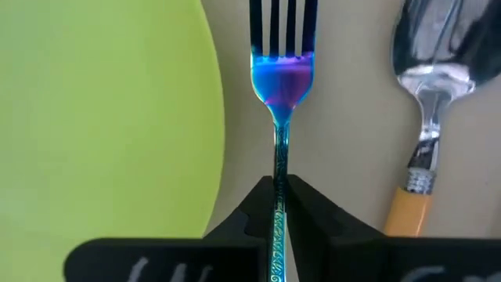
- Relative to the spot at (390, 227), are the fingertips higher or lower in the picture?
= higher
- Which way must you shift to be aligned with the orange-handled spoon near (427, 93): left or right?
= right
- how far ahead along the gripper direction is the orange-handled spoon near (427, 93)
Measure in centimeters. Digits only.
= 0.7
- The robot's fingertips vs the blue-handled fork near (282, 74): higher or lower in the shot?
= lower
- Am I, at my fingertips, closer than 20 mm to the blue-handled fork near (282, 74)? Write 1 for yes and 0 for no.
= 0
